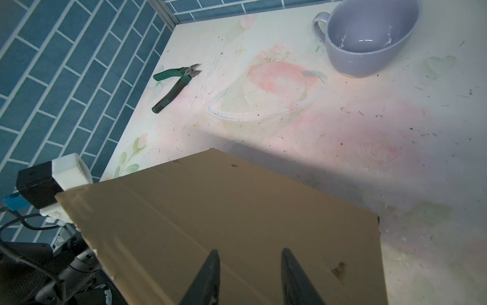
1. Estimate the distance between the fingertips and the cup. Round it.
16 in.
